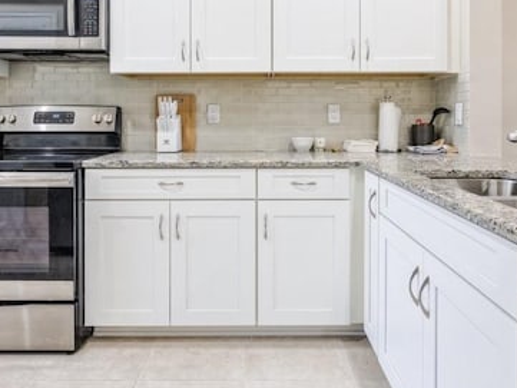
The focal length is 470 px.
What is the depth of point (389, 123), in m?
2.818
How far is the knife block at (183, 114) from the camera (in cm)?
294.3
